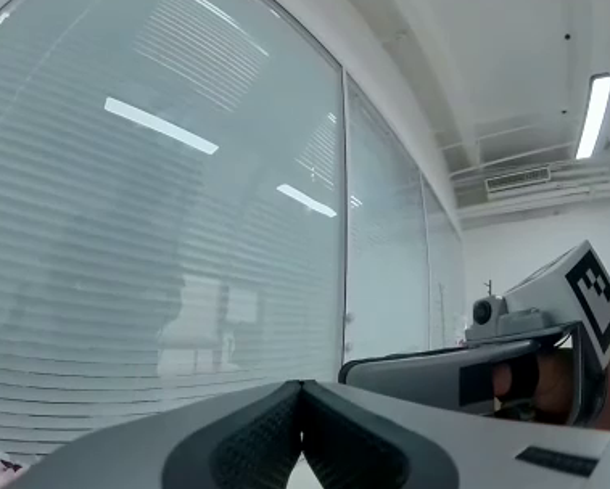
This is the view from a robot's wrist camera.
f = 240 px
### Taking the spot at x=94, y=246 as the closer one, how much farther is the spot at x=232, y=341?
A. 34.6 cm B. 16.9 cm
B

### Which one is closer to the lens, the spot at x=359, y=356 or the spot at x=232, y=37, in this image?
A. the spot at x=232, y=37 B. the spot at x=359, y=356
A

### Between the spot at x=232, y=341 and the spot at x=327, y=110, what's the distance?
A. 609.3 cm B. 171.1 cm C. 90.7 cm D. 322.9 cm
C

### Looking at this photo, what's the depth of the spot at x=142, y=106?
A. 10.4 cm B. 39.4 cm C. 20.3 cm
B

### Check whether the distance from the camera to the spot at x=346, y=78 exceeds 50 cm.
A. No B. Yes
B

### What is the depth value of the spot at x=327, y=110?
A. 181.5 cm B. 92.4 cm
B

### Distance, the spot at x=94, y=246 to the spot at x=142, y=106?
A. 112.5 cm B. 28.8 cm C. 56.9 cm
B

